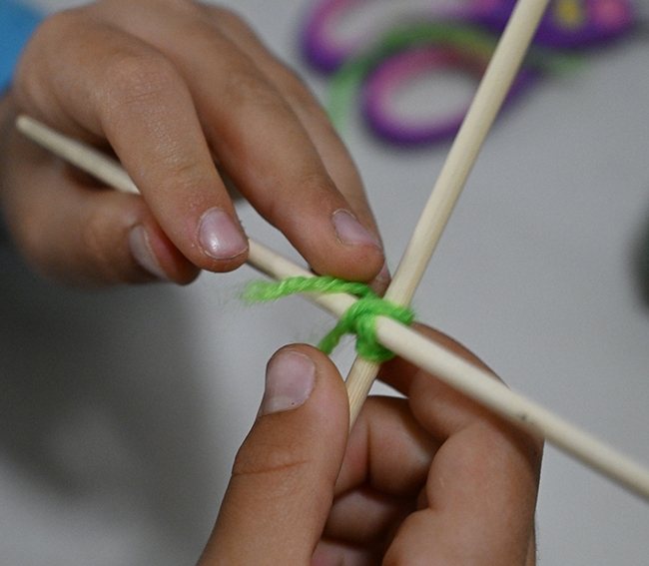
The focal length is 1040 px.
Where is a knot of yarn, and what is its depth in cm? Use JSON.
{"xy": [348, 318], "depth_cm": 17.5}
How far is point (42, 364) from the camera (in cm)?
25.8
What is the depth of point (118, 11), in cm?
22.4
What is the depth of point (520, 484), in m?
0.171
